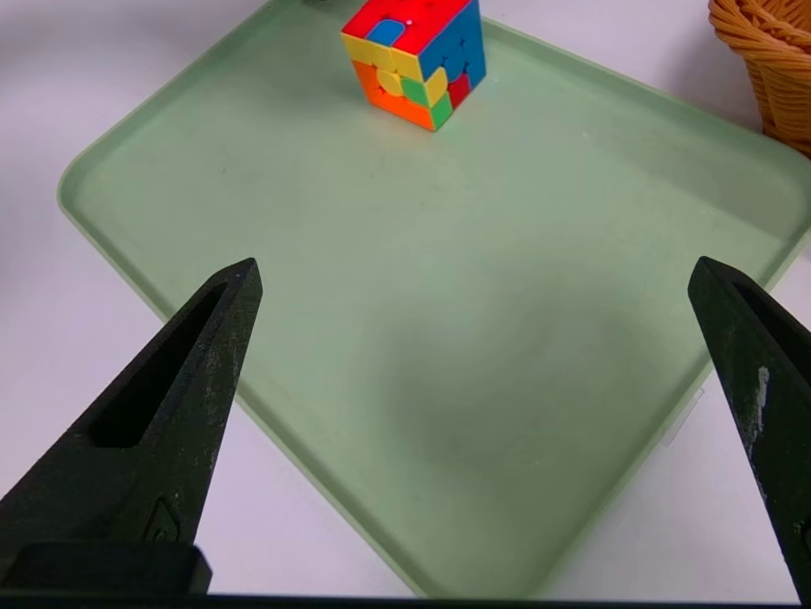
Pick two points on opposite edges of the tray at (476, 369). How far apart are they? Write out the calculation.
Physical span ≈ 27.3 cm
Edges: (263, 429), (569, 54)
Span in the image = √((569 − 263)² + (429 − 54)²) = 484 px
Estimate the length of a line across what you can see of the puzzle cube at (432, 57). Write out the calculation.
Physical span ≈ 7.8 cm
Edges: (351, 57), (483, 57)
Span in the image = 483 − 351 = 132 px
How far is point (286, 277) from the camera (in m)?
0.307
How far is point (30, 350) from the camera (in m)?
0.321
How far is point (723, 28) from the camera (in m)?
0.223
